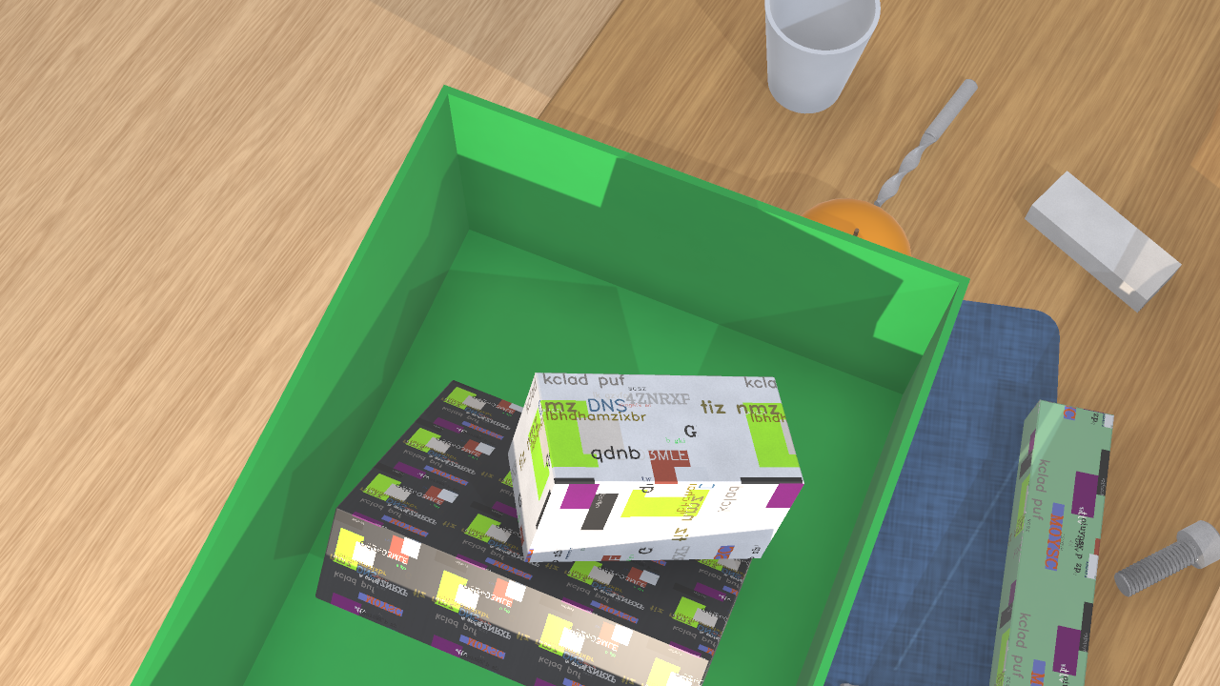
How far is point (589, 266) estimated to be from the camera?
1.017 meters

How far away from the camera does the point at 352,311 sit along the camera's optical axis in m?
0.865

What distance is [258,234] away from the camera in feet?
6.442

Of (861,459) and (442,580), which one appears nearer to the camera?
(442,580)

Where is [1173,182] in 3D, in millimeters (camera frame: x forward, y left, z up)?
(1062, -366, 104)

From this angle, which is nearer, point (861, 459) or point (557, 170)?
point (557, 170)

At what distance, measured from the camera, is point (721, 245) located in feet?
3.010

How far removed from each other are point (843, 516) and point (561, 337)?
0.204m

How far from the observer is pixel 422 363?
1.006 m

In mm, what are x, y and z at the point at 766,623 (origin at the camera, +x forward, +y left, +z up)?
(947, -91, -163)

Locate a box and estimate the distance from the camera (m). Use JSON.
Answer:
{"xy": [477, 585], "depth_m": 0.808}

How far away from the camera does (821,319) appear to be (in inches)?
37.50

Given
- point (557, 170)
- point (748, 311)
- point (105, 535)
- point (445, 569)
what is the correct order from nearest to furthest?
point (445, 569) < point (557, 170) < point (748, 311) < point (105, 535)

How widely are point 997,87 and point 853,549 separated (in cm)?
37.3

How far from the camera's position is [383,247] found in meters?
0.877

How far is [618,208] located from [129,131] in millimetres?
1254

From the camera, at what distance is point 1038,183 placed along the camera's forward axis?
3.481ft

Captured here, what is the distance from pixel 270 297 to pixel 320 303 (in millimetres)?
61
